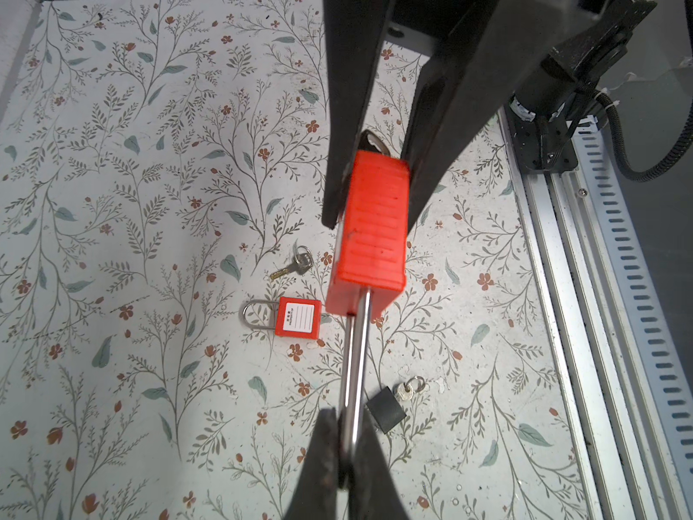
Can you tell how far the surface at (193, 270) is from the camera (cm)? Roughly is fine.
35 centimetres

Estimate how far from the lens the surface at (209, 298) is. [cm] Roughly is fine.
34 centimetres

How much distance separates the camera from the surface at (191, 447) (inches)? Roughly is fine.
12 inches

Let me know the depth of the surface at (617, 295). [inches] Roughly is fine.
13 inches

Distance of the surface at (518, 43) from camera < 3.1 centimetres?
No

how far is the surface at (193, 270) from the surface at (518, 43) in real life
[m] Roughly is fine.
0.36 metres

